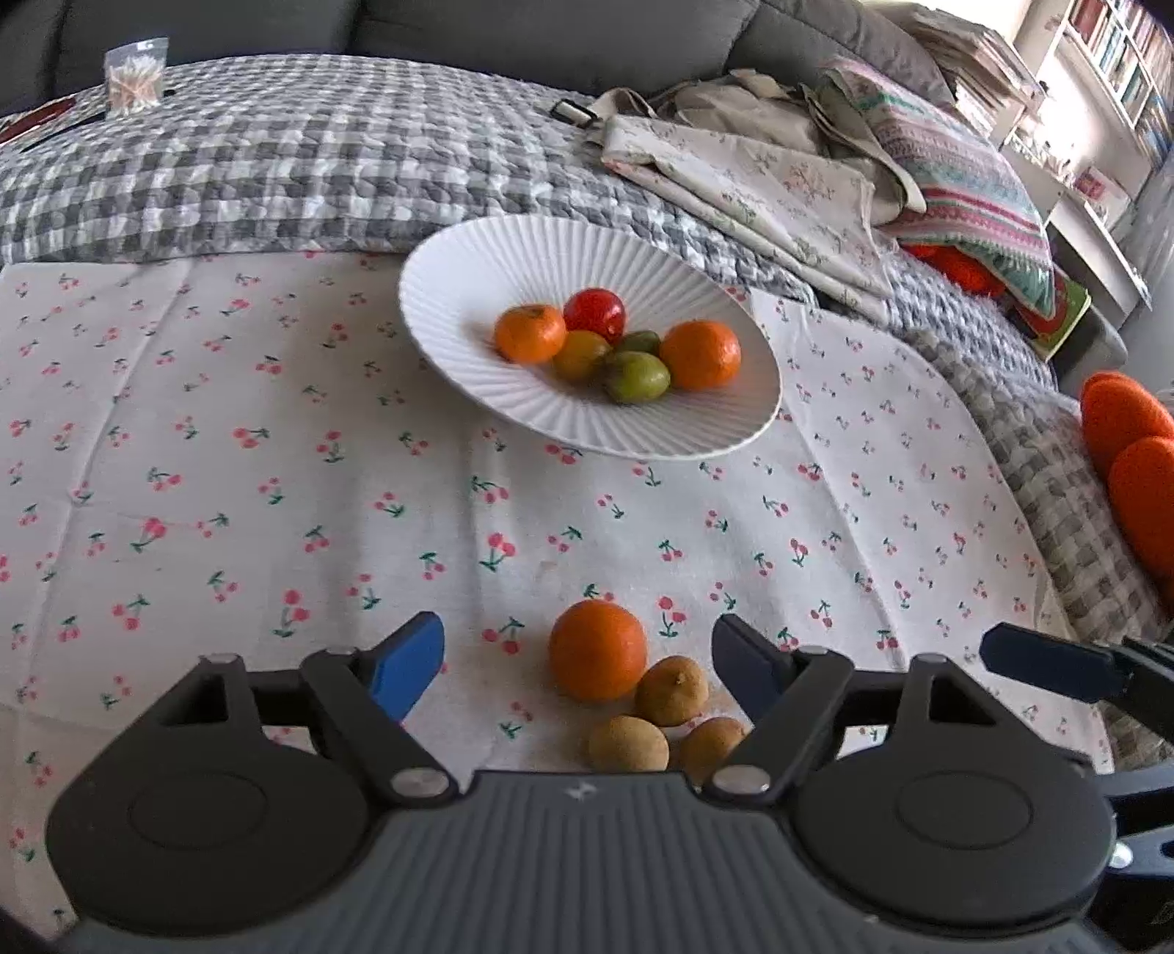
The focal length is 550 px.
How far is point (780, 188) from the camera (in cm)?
49.1
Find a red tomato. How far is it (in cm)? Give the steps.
Position in the image: (593, 310)
Endpoints: (567, 303), (625, 322)
Size in pixels = sqrt((625 - 567)**2 + (322 - 303)**2) = 61 px
Actual size ~ 3.4 cm
Depth = focal length * actual size / size in pixels = 550 * 3.4 / 61 = 30.7 cm
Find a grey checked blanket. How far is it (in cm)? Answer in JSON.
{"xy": [266, 153], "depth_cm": 27.6}
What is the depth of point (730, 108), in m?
0.541
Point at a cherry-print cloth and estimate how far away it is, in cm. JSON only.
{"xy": [238, 461], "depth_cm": 20.7}
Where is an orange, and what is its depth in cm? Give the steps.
Position in the image: (596, 641)
Endpoints: (598, 600), (598, 701)
Size in pixels = 701 - 600 = 101 px
Actual size ~ 3.5 cm
Depth = focal length * actual size / size in pixels = 550 * 3.5 / 101 = 19.1 cm
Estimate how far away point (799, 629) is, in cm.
23.5
